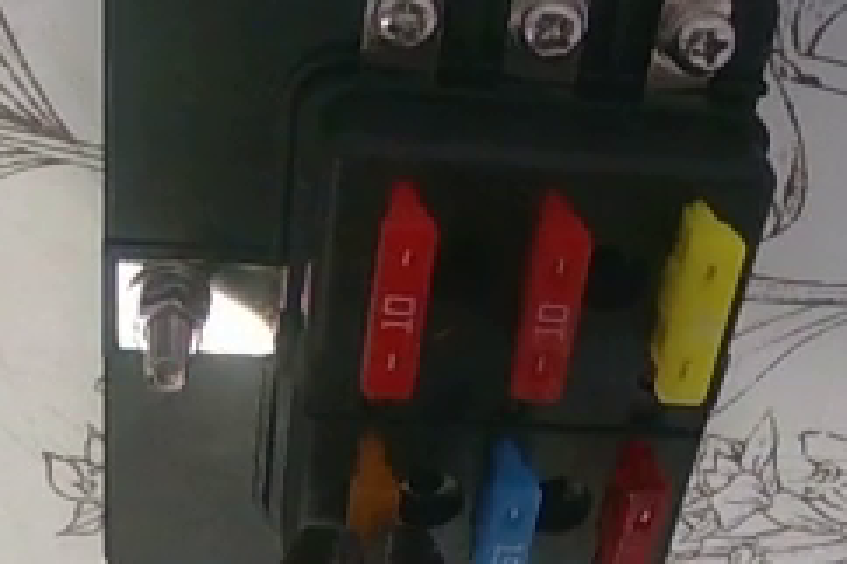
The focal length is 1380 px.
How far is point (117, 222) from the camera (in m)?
0.152
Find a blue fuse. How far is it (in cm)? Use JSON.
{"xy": [509, 509], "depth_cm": 14.6}
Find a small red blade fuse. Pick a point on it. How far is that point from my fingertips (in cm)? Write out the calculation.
Where the fingertips would meet: at (322, 560), depth ~ 14.9 cm
Small red blade fuse: at (407, 229), depth ~ 12.9 cm
Ahead = object depth - fingertip depth = 12.9 - 14.9 = -2.0 cm
Right of the fingertips ~ 0.9 cm
Down from the fingertips ~ -3.3 cm
Total distance = sqrt(ahead**2 + right**2 + down**2) = sqrt((-2.0)**2 + 0.9**2 + (-3.3)**2) = 4.0 cm
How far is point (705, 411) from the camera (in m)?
0.149
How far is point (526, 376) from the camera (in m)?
0.140
